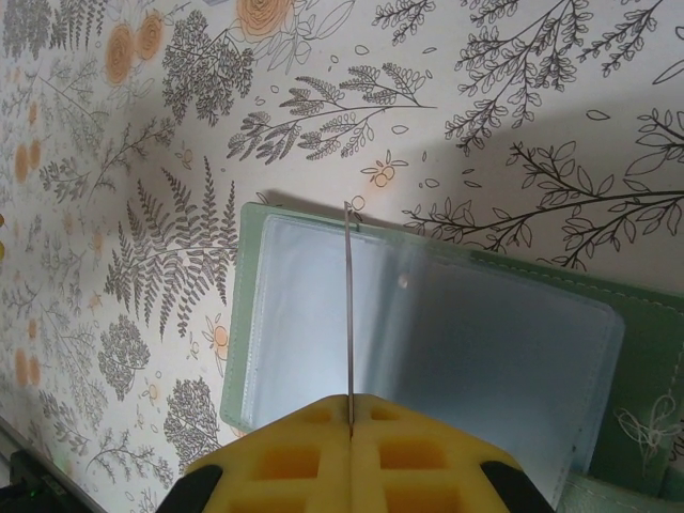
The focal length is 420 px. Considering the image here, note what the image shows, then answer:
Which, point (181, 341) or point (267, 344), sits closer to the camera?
point (267, 344)

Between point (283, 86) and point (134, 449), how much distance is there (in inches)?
9.70

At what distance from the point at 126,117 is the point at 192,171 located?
0.293 feet

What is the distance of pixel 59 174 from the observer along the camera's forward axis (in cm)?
34.6

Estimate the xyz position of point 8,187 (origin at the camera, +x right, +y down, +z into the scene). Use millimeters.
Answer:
(-356, -73, 436)

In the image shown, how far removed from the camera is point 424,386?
0.136 m

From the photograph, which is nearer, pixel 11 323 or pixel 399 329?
pixel 399 329

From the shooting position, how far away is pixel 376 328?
0.149m

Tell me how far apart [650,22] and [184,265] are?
219mm

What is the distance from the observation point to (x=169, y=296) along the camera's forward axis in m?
0.242

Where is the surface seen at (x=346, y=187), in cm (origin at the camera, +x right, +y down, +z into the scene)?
(0.1, -2.7, 16.2)

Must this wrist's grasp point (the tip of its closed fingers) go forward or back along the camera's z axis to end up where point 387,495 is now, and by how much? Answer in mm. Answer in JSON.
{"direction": "back", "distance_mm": 37}

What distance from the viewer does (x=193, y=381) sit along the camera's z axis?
0.227 m

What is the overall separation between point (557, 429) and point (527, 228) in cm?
5.6

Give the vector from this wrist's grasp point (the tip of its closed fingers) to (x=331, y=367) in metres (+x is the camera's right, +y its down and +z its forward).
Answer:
(-0.006, 0.007, 0.069)

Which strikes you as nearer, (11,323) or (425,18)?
(425,18)

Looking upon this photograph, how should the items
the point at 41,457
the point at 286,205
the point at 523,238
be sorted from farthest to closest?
the point at 41,457 → the point at 286,205 → the point at 523,238

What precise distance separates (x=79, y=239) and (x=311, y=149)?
0.246 meters

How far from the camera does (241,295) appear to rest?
0.200 meters

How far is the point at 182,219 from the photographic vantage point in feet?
0.765

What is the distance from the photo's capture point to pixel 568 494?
0.110m

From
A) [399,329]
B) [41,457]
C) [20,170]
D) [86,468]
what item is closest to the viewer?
[399,329]

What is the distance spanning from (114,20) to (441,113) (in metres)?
0.264

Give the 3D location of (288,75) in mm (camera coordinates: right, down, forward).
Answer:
(-25, -79, 181)

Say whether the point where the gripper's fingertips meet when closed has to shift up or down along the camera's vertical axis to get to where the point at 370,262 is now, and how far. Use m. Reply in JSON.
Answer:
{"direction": "up", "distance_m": 0.033}

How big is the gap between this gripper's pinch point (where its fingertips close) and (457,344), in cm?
5.1

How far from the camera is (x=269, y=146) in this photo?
0.619 feet
